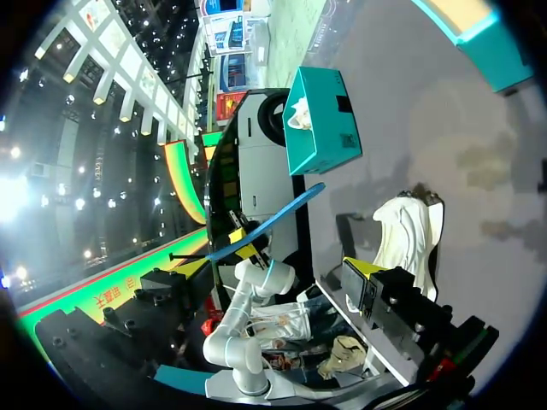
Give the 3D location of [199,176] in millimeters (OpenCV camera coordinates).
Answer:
(-2938, -775, 6383)

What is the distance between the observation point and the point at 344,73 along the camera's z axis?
442 mm

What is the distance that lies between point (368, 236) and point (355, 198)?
0.416 feet

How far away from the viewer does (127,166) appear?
4.482 m

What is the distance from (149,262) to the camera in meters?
4.844

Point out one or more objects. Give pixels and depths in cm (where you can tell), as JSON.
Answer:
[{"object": "insole", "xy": [269, 224]}, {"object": "shoe", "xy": [410, 225], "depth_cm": 21.3}]

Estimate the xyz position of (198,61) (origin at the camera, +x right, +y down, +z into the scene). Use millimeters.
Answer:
(-3712, -6367, 6191)

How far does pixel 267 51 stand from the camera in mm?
4626

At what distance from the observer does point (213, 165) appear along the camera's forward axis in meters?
2.690

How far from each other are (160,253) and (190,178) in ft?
10.031

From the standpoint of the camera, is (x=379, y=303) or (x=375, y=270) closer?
(x=379, y=303)

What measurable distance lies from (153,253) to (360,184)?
6.918m

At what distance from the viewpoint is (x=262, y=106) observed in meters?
2.752

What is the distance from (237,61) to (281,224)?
274.66 inches

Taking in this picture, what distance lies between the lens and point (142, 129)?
501.0cm

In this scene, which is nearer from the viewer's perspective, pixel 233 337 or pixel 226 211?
pixel 233 337

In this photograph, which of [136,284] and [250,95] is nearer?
[250,95]

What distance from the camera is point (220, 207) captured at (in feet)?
9.190
